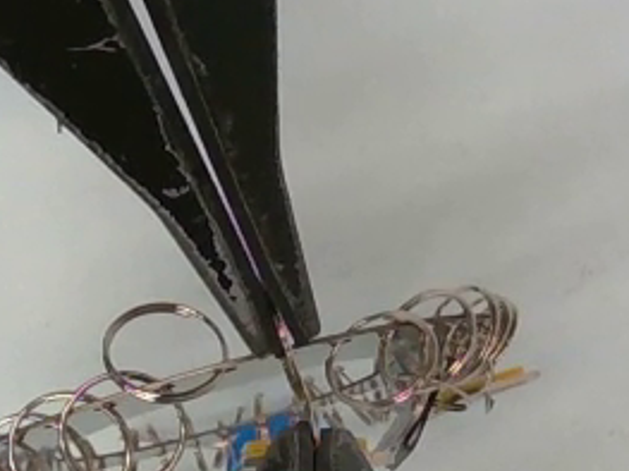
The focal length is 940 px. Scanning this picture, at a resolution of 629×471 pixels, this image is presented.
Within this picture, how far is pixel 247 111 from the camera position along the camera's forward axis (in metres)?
0.13

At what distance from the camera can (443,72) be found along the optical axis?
410 millimetres

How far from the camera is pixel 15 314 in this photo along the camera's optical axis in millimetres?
362

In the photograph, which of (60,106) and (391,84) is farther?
(391,84)

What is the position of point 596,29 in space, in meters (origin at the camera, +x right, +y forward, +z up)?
(0.125, 0.423, 0.090)

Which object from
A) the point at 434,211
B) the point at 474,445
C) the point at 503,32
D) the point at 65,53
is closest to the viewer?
the point at 65,53

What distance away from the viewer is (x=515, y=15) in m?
0.42

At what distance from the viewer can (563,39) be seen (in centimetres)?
42.0

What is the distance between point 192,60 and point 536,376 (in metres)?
0.28

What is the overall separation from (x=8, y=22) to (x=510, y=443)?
0.953 feet

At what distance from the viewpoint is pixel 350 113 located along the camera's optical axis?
0.40 metres

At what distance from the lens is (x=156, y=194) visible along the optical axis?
0.434ft

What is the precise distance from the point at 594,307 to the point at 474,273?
0.05 metres

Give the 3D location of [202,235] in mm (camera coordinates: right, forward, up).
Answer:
(-16, 138, 0)

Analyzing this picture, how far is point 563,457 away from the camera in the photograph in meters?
0.36

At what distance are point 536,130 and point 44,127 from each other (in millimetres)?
205

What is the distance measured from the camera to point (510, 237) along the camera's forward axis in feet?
1.27

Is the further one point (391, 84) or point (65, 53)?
point (391, 84)

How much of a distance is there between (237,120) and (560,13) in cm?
33.1

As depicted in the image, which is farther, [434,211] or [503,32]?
[503,32]

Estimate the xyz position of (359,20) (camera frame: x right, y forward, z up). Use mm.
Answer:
(20, 415, 91)

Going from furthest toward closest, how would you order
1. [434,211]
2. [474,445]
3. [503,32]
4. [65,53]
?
[503,32] → [434,211] → [474,445] → [65,53]

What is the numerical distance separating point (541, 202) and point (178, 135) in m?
0.29
